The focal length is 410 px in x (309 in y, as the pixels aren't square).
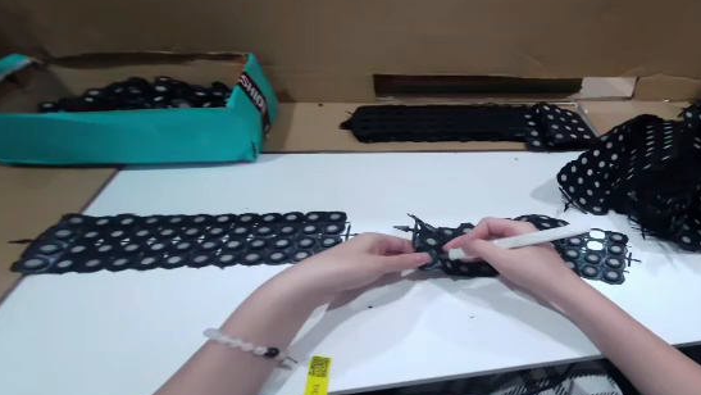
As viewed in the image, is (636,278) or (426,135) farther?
(426,135)

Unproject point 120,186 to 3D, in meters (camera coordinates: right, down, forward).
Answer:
(-0.253, -0.012, 0.621)

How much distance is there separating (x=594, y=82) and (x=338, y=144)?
515 millimetres

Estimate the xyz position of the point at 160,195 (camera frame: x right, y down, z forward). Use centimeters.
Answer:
(-20.7, 0.2, 59.8)

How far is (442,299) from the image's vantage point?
381 mm

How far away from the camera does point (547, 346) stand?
0.32 metres

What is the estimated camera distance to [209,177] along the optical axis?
62.5cm

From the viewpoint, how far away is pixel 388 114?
0.67 m

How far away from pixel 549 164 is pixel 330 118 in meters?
0.35

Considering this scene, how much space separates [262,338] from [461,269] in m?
0.18

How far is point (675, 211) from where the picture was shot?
354mm

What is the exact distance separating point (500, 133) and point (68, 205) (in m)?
0.52

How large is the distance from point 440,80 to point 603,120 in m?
0.30

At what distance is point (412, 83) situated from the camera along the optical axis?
2.482 feet

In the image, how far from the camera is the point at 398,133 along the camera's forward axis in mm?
631

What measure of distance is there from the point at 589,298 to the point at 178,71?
2.205 feet

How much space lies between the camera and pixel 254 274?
0.46 metres

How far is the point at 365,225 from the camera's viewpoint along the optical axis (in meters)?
0.49

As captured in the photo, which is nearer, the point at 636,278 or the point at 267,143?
the point at 636,278

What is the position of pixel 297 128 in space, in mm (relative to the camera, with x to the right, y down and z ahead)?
(-68, -134, 704)
